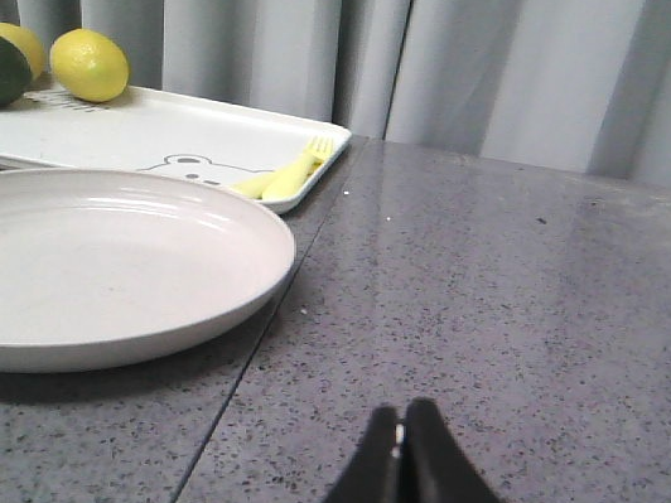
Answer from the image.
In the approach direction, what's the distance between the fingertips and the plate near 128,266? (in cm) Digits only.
20.9
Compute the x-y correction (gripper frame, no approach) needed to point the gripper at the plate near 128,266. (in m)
left by 0.143, then down by 0.035
